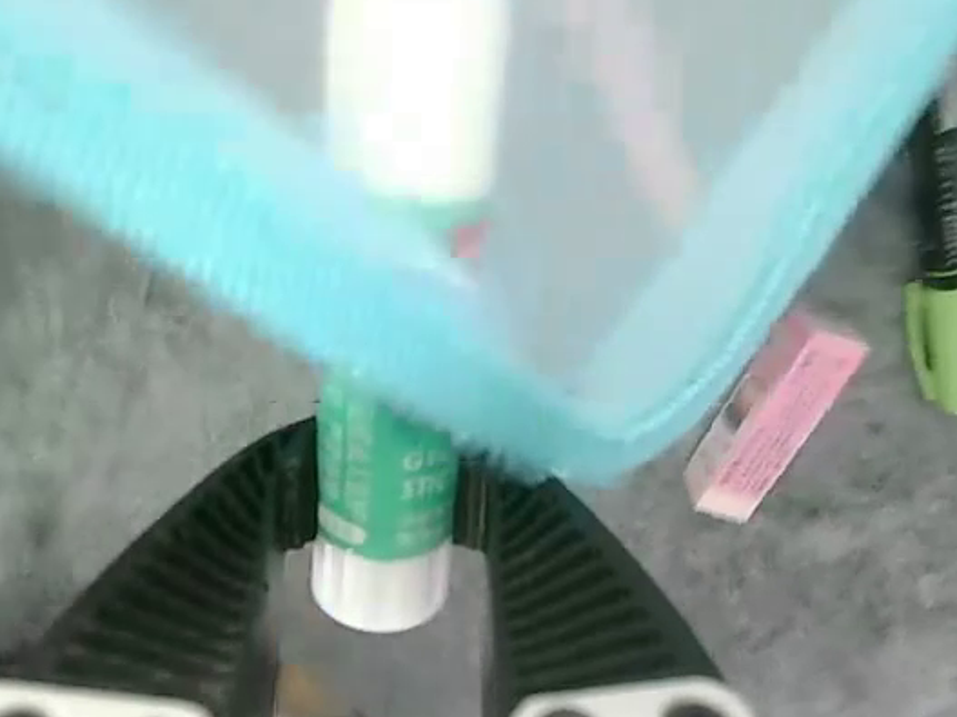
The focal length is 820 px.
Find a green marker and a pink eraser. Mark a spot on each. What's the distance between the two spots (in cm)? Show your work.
Green marker: pixel (947, 305), depth: about 20.1 cm
Pink eraser: pixel (774, 416), depth: about 21.5 cm
Gap across the image: about 4.7 cm
Depth gap = 21.5 - 20.1 = 1.4 cm
Straight-line distance = sqrt(gap across the image^2 + depth gap^2) = sqrt(4.7^2 + 1.4^2) = 4.9 cm
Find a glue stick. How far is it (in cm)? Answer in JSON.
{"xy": [380, 543], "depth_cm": 11.9}
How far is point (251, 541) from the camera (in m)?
0.10
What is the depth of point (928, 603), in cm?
25.3
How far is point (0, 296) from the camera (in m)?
0.22
